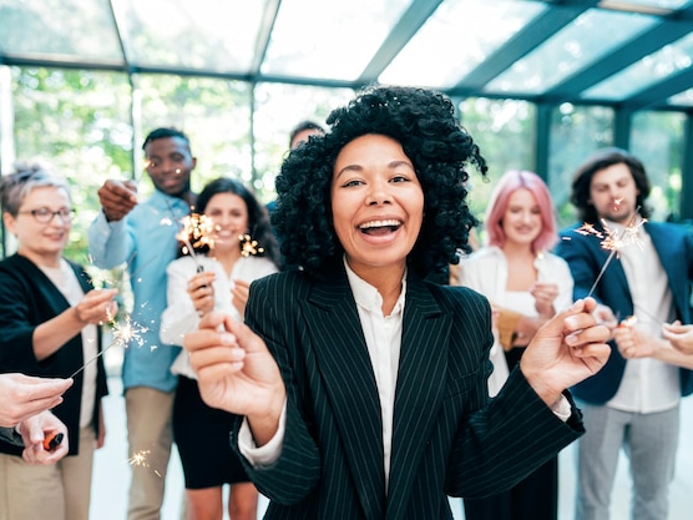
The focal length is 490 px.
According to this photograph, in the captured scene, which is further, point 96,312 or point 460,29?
point 460,29

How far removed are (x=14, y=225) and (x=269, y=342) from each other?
1493mm

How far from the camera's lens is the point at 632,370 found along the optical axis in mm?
2399

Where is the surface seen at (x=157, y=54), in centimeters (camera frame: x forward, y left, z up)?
(466, 181, 197)

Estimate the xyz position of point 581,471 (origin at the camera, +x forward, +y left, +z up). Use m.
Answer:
(2.46, -1.17, -1.06)

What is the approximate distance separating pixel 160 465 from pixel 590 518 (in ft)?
6.93

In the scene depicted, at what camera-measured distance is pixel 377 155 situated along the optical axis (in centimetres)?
125

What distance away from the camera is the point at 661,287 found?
241 centimetres

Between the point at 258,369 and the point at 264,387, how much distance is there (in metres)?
0.04

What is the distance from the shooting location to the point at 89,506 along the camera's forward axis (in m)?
2.03

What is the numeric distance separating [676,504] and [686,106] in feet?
16.4

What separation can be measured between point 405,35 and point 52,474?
4038 mm

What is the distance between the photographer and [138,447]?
7.75ft

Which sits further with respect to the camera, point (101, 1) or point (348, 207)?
point (101, 1)

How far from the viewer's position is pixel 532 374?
1088 mm

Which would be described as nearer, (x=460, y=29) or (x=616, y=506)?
(x=616, y=506)

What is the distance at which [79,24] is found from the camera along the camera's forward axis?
412 cm

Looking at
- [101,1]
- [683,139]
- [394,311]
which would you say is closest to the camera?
[394,311]

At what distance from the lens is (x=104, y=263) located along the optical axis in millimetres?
2283

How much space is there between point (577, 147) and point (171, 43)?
4661 mm

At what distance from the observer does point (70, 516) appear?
6.39 ft

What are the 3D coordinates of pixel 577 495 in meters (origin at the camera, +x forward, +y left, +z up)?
(2.51, -1.17, -1.20)

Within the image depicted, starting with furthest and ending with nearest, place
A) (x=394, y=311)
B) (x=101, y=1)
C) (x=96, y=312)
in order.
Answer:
(x=101, y=1) > (x=96, y=312) > (x=394, y=311)
